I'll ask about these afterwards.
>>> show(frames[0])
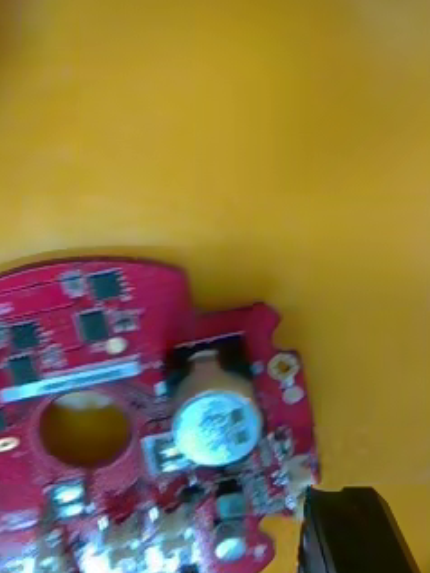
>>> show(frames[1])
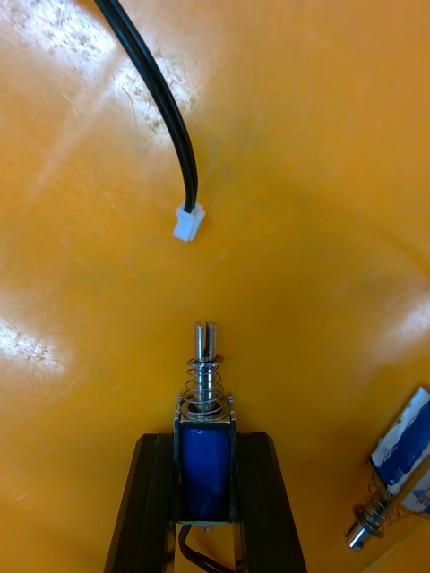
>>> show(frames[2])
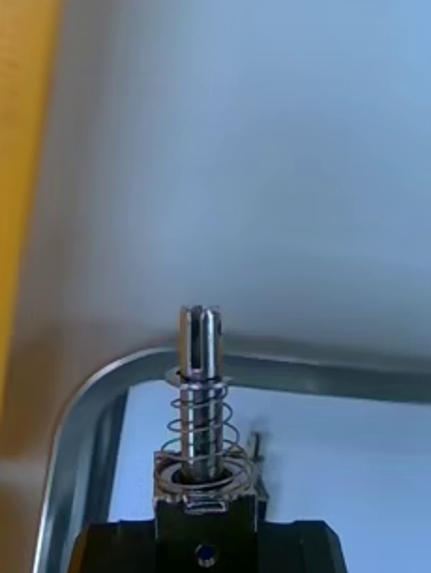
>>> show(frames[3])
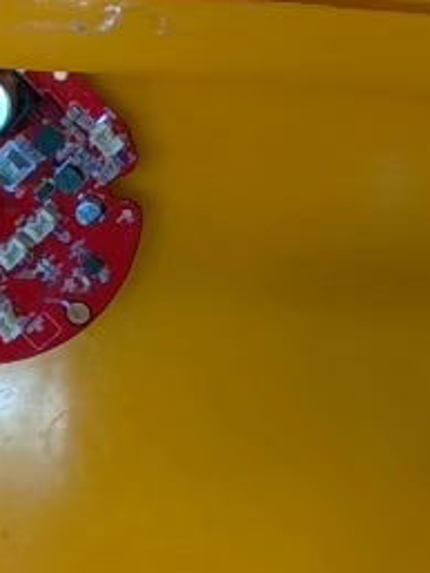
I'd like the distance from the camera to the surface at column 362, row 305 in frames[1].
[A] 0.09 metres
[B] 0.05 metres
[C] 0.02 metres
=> [A] 0.09 metres
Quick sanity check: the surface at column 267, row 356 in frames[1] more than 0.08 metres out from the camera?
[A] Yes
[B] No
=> [A] Yes
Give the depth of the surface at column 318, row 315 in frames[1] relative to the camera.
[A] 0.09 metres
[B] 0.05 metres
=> [A] 0.09 metres
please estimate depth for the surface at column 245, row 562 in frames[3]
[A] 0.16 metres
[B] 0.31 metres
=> [B] 0.31 metres
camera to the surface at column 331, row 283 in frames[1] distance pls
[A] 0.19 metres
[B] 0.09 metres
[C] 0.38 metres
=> [B] 0.09 metres
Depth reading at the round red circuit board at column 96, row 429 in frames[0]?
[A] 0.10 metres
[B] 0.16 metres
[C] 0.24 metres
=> [B] 0.16 metres
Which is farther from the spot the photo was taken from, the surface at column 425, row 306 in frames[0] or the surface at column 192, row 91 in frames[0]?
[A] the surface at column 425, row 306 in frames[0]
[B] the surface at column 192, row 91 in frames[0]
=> [A] the surface at column 425, row 306 in frames[0]
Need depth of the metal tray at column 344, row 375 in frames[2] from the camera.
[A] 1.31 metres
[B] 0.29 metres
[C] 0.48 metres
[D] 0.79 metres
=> [B] 0.29 metres
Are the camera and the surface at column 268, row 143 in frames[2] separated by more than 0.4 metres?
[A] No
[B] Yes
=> [A] No
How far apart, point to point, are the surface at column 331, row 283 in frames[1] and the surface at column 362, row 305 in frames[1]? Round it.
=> 0.01 metres.
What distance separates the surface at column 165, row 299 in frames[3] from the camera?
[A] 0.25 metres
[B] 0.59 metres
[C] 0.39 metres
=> [A] 0.25 metres
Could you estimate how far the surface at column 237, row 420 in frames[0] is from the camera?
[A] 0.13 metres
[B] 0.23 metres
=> [A] 0.13 metres
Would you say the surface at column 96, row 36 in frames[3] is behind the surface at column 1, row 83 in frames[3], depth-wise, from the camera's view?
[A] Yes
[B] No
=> [B] No
